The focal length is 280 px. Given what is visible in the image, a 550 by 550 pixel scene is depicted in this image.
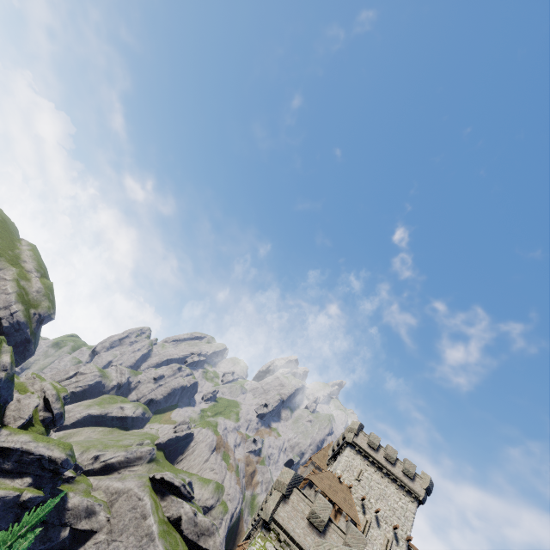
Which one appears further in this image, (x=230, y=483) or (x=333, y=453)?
(x=230, y=483)

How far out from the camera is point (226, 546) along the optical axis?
6831cm

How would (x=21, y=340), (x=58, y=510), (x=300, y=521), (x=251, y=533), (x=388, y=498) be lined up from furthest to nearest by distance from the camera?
(x=21, y=340) > (x=58, y=510) > (x=388, y=498) > (x=251, y=533) > (x=300, y=521)

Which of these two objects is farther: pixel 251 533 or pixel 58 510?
pixel 58 510

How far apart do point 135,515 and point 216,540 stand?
1823 centimetres

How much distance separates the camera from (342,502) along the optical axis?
31.3 m

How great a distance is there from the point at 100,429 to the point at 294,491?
249 feet

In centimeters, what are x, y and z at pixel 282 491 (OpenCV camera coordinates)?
(59, 1756, 2234)

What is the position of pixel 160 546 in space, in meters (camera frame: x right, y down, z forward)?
(-18.79, 44.54, 45.03)

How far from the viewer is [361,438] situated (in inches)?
1513

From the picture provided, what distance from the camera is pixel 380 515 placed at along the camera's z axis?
32.7 meters

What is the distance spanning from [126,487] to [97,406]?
3251cm

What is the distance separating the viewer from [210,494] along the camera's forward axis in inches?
2662

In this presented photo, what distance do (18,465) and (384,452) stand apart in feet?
174

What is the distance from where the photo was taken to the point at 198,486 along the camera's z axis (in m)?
67.3

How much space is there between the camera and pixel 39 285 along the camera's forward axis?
6806 centimetres

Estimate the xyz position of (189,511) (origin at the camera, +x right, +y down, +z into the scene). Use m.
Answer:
(-16.61, 45.98, 53.41)

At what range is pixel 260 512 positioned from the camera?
29562 millimetres

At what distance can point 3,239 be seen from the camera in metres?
66.6

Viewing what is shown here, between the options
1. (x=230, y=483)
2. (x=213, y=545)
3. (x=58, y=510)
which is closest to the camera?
(x=58, y=510)

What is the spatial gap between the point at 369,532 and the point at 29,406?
177ft

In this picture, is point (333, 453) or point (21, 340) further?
point (21, 340)

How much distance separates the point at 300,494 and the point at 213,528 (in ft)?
162
